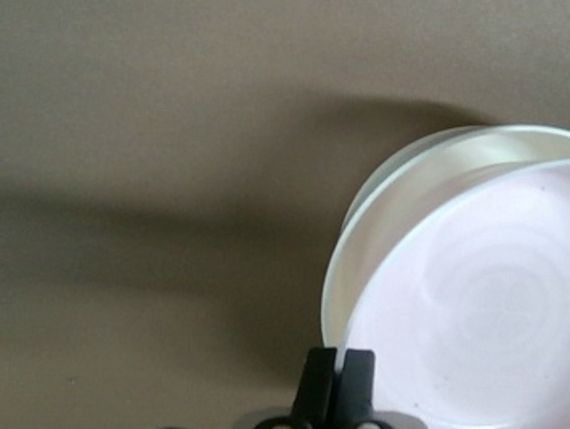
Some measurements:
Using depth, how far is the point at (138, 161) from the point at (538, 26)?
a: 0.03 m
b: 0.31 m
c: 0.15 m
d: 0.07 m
c
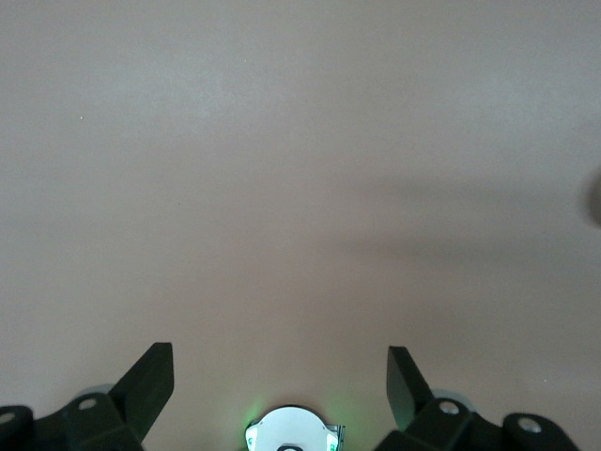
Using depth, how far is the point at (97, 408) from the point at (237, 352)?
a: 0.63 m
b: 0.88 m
a
